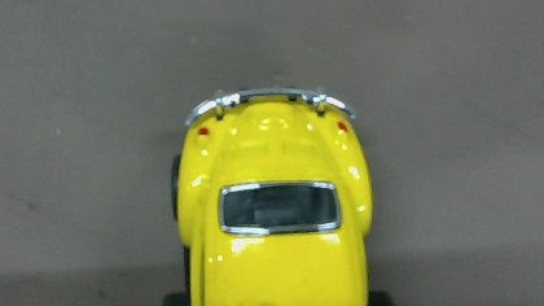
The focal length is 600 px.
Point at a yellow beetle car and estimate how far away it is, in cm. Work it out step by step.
Pixel: (273, 201)
Opposite edges: (188, 255), (364, 255)
Span in pixels = 364 - 188 = 176 px
Physical span ≈ 4.1 cm
Depth = focal length · physical span / span in pixels = 600 · 4.1 / 176 = 14.0 cm
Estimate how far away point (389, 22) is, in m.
0.16
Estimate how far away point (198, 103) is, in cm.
16.4
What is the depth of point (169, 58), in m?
0.16
